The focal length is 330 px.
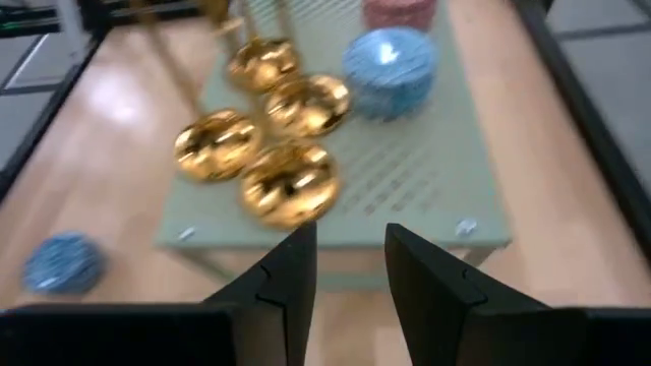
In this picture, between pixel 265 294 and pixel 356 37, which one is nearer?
pixel 265 294

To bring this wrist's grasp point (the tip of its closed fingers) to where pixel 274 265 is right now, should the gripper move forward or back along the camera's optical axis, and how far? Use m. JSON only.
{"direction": "back", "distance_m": 0.036}

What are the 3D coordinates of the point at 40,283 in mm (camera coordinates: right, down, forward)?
(-266, 96, 307)

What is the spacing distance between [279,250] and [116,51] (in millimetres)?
661

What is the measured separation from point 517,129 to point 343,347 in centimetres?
30.8

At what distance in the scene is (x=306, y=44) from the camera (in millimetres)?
298

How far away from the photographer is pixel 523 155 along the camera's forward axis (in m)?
0.36

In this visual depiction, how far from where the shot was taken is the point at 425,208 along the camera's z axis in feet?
0.65

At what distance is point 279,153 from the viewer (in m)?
0.22

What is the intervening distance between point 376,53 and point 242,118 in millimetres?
107

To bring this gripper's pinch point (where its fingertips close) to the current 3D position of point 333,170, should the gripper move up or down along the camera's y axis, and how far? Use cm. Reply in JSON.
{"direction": "up", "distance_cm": 2.5}

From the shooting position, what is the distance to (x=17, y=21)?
642 mm

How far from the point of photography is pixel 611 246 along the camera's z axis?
0.30 m

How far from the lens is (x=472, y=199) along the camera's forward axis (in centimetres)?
19.6

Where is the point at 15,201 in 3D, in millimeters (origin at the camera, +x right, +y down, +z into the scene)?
(-396, 27, 420)

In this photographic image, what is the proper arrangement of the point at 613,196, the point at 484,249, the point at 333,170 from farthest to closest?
1. the point at 613,196
2. the point at 333,170
3. the point at 484,249

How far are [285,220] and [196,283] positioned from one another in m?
0.19

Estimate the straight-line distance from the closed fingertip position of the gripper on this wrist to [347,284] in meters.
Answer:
0.22

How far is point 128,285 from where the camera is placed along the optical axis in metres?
0.34

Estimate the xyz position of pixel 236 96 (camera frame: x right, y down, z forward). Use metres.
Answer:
(-0.072, -0.070, 0.273)

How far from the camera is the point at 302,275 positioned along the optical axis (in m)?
0.07

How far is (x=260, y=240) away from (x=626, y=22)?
2.32 meters

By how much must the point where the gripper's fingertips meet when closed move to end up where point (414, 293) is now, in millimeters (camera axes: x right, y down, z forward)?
(12, 9, -28)

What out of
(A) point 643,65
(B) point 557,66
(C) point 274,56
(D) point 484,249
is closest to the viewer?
(D) point 484,249

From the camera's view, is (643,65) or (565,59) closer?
(565,59)

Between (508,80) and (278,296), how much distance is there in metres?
0.47

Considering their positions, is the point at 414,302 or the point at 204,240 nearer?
the point at 414,302
